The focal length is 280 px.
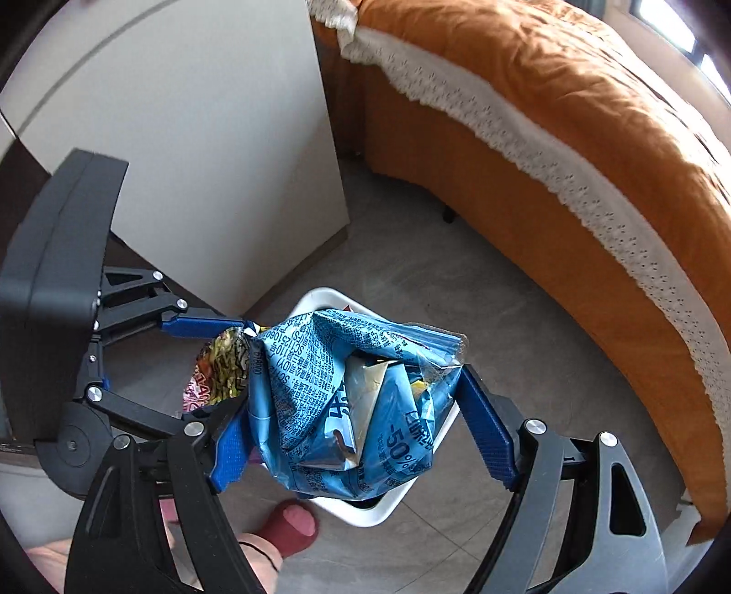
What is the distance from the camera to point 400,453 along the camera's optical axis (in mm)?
76

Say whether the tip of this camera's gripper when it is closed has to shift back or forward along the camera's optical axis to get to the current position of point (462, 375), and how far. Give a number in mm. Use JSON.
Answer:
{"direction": "back", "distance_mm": 23}

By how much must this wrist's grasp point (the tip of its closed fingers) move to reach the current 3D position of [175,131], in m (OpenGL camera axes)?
(-0.202, 0.215, -0.076)

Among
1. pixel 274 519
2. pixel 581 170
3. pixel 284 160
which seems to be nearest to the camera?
pixel 581 170

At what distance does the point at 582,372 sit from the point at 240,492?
847mm

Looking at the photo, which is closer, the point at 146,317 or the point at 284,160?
the point at 146,317

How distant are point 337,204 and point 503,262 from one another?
16.56 inches

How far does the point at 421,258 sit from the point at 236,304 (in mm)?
422

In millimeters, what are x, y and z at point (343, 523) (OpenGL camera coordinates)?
(-44, -465, -447)

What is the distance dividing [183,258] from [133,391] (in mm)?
573

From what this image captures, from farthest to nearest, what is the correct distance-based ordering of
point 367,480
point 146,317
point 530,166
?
point 530,166 > point 146,317 > point 367,480

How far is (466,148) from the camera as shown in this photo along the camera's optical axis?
374mm

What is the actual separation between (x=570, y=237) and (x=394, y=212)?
0.461 meters

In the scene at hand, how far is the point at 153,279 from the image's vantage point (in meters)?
0.143

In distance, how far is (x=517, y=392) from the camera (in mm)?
519

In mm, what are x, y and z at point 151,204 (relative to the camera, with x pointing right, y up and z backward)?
(-248, 112, -242)

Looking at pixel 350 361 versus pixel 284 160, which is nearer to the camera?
pixel 350 361

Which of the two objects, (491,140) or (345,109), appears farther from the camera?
(345,109)

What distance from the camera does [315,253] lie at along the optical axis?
61.5 centimetres

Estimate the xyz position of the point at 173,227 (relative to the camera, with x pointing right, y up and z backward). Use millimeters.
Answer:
(-245, 93, -289)

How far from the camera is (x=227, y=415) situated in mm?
81

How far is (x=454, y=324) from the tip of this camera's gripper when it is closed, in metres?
0.498

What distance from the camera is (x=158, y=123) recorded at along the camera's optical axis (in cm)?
18.3

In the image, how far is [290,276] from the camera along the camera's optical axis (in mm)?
596

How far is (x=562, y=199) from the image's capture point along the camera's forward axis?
293mm

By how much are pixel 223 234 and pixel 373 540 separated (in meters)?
0.643

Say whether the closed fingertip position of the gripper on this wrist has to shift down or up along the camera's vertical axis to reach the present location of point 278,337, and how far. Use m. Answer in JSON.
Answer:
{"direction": "up", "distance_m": 0.025}
